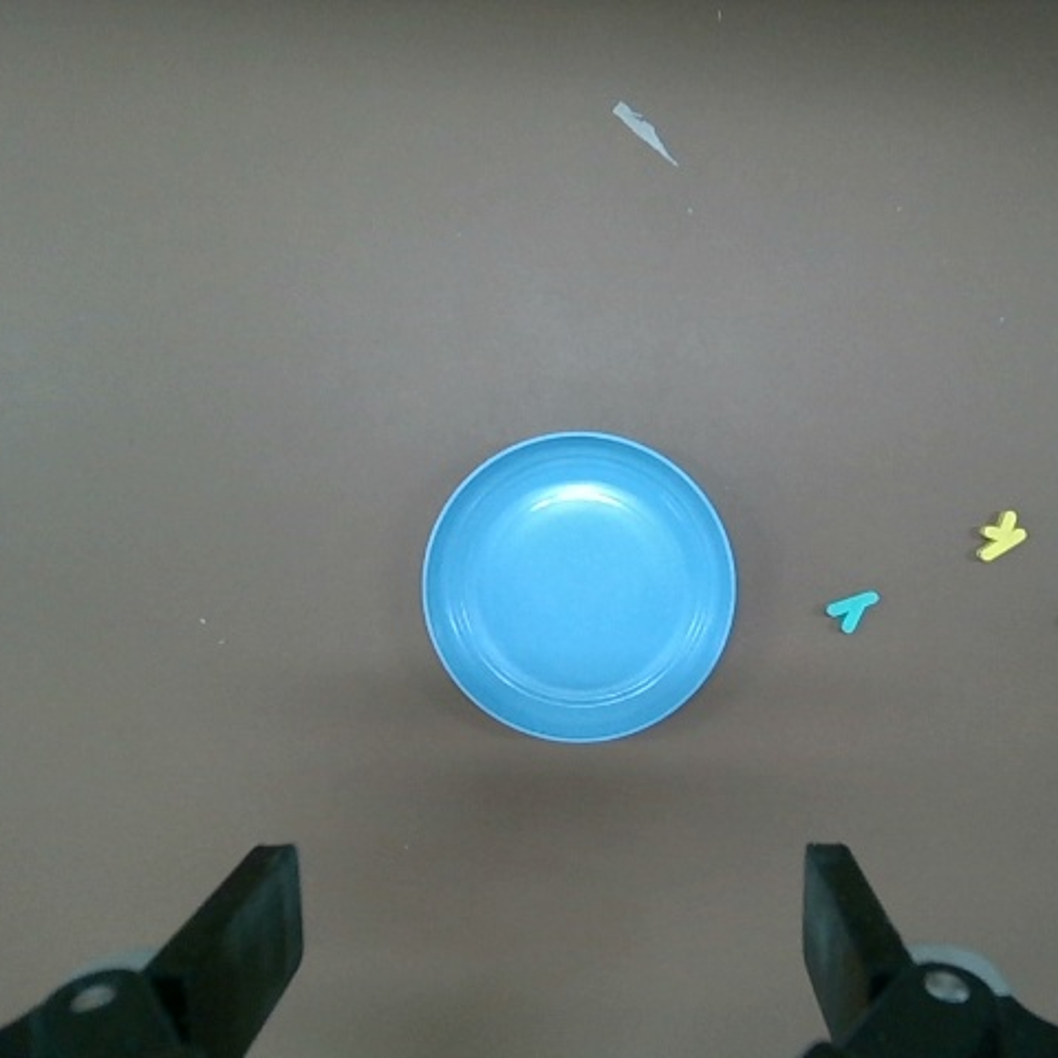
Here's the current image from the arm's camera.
Question: What does the blue plate seen at (580, 594) measure across? Roughly is fine.
Answer: Somewhere near 0.20 m.

Question: Could you estimate how far the blue plate seen at (580, 594) is from the camera? Roughly is fine.
Answer: 0.56 m from the camera.

